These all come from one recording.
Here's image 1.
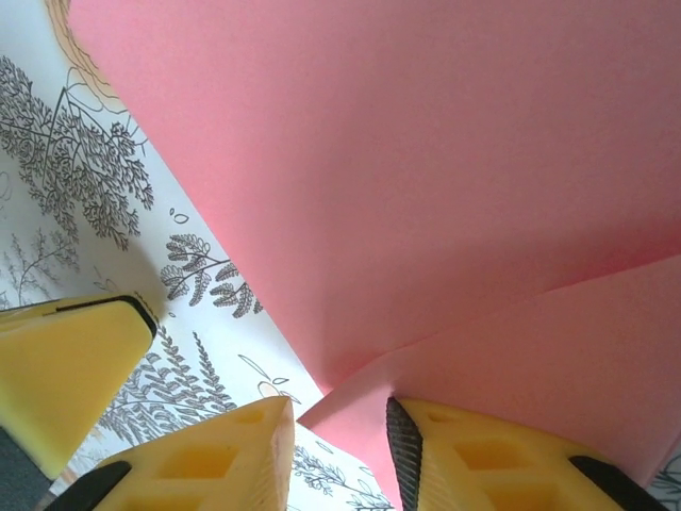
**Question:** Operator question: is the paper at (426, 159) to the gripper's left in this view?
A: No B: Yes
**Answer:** A

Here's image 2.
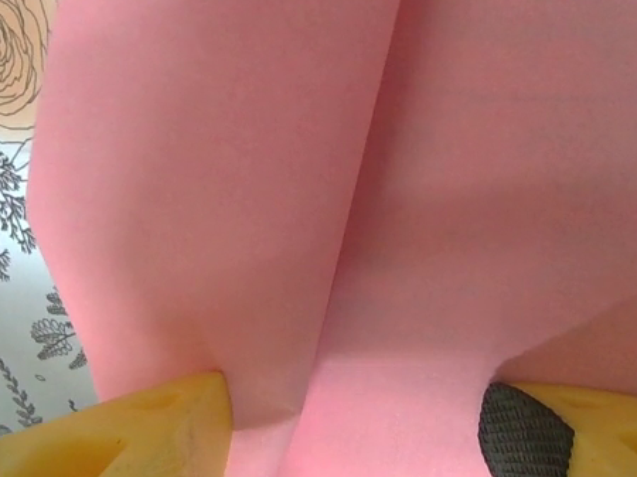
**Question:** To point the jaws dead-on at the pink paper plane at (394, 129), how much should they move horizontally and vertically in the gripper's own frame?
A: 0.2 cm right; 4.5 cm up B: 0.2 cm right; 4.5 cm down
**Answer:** A

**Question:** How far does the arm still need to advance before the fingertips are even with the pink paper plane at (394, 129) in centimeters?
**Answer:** 0.6 cm

